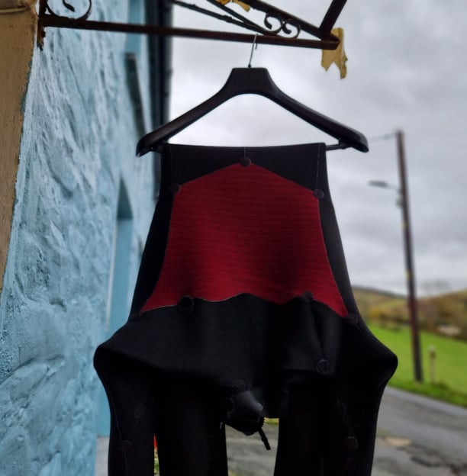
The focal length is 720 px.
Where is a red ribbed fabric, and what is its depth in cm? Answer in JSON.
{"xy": [245, 242], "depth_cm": 135.0}
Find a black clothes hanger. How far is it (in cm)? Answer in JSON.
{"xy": [260, 88], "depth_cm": 139.4}
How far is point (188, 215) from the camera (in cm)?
133.1
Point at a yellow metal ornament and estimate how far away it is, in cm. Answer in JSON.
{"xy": [336, 55], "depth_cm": 152.2}
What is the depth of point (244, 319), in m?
1.296
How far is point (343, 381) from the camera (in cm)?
125.2
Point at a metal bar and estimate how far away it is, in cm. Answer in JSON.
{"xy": [187, 33], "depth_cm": 136.8}
